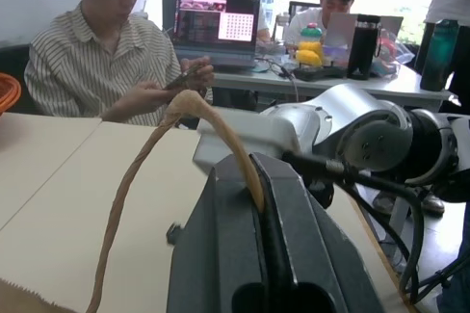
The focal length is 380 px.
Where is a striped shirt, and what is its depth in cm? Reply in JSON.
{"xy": [74, 77], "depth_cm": 95.9}
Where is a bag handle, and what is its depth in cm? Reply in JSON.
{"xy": [183, 104], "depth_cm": 9.3}
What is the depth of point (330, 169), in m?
0.234
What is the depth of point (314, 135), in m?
0.292
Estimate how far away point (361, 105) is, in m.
0.295
